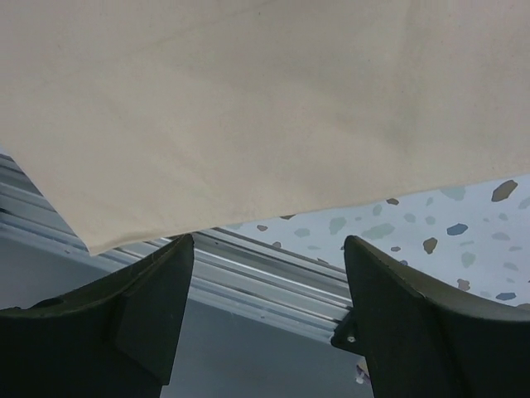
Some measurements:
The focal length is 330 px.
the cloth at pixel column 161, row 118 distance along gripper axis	12.7 cm
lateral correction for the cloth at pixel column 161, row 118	left
